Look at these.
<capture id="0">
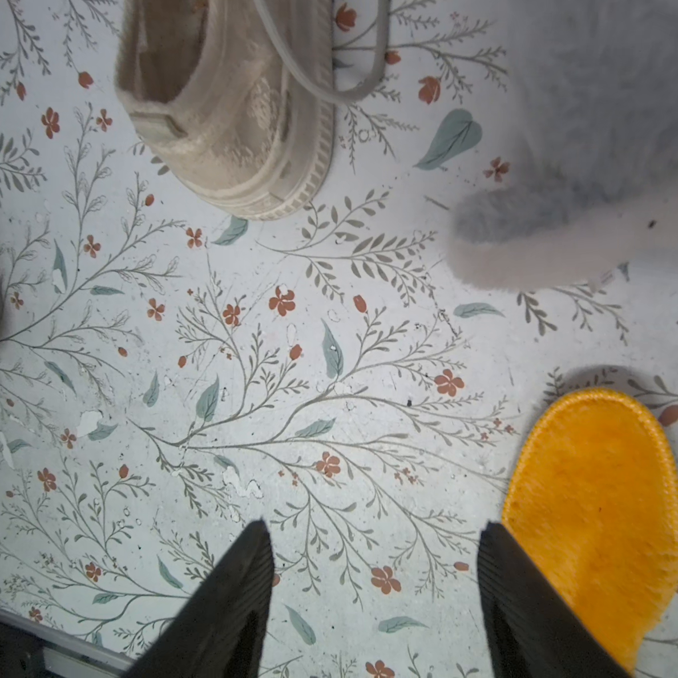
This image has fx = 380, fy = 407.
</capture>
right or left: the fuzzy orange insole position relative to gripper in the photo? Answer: Right
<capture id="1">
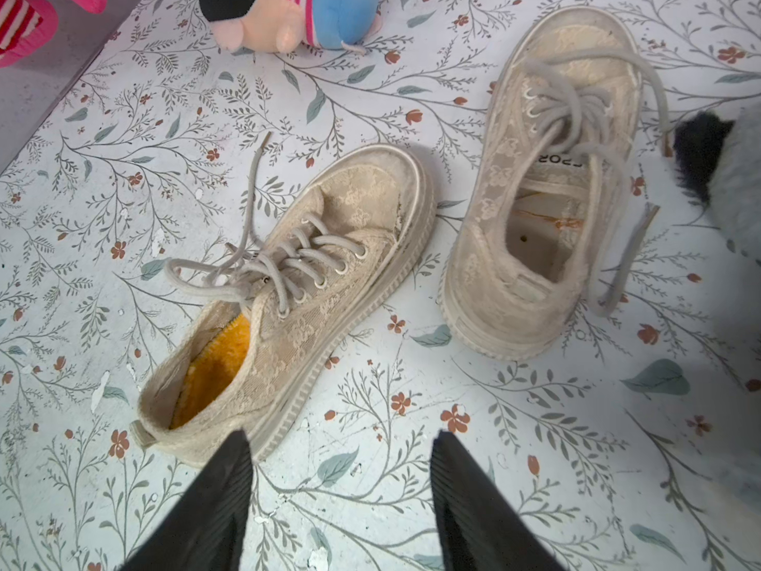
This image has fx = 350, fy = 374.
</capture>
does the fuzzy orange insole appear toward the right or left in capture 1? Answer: Left
